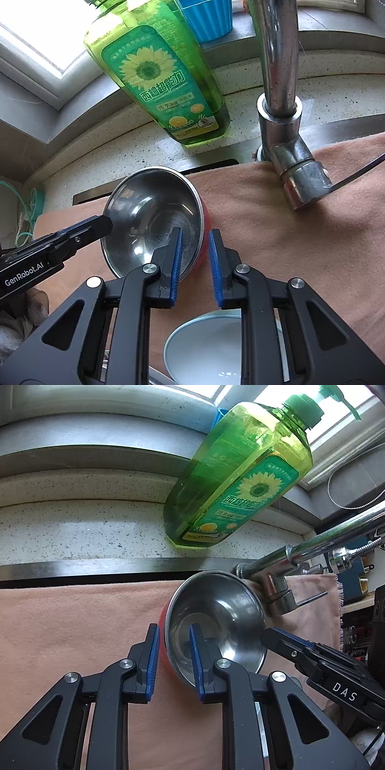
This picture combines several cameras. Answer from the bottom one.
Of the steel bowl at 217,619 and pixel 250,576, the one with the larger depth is pixel 250,576.
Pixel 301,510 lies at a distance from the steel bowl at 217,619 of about 38.4 centimetres.
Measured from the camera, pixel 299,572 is 40.6 centimetres away.
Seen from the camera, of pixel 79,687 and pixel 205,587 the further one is pixel 205,587.
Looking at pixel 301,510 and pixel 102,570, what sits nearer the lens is pixel 102,570.
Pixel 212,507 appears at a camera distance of 17.7 centimetres.
